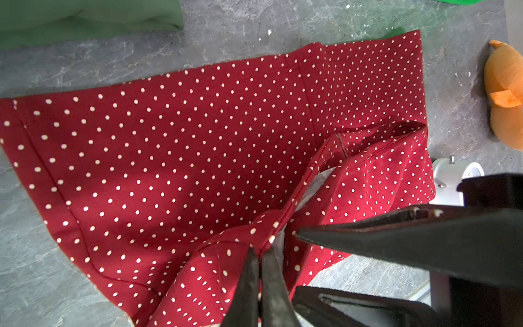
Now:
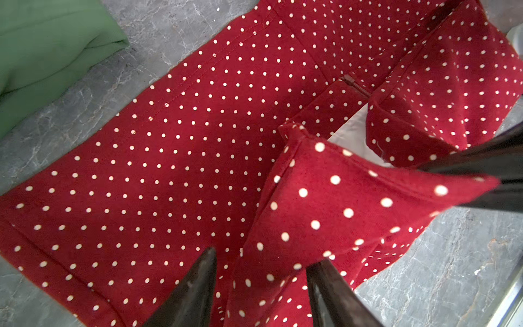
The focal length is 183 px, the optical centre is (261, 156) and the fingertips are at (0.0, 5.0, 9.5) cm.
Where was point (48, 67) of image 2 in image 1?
[113, 18]
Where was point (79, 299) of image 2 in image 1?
[54, 210]
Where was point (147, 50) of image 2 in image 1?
[193, 39]
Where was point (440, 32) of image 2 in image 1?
[406, 140]
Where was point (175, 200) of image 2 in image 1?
[167, 166]
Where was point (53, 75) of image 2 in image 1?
[111, 22]
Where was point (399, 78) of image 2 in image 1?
[371, 155]
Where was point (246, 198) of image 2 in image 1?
[221, 190]
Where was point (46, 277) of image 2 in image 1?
[35, 181]
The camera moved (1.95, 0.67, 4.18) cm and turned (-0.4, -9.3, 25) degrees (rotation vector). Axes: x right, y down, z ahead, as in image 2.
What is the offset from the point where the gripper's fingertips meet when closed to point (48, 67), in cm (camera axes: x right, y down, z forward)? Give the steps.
In image 1: (113, 18)
Lens distortion: small, but non-square pixels can throw off triangulation
Estimated depth ≈ 13.0 cm
Right of the camera ≈ -15.2 cm
Down from the camera ≈ -5.8 cm
From the fingertips = (right, down, depth) - fingertips = (-15.2, -5.8, 13.0) - (0.0, 5.0, 9.5) = (-15.2, -10.8, 3.5) cm
Between the fingers? no
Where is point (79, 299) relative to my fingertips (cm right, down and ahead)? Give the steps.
In image 1: (54, 210)
Lens distortion: small
Corrected for the turn = (54, 210) rotated by (0.4, 9.3, -25) degrees = (145, 267)
Parallax in x = 145 - 79 = 66 px
Pixels from centre = 145 - 261 = -116 px
Depth = (focal length × move right - pixels from centre × move ahead) / parallax = (183 × 1.95 - (-116) × 4.18) / 66 = (356.85 - (-484.88)) / 66 = 841.73 / 66 = 12.8 cm
Right of the camera ≈ -12.7 cm
Down from the camera ≈ 9.4 cm
From the fingertips = (right, down, depth) - fingertips = (-12.7, 9.4, 12.8) - (0.0, 5.0, 9.5) = (-12.7, 4.4, 3.3) cm
Between the fingers? no
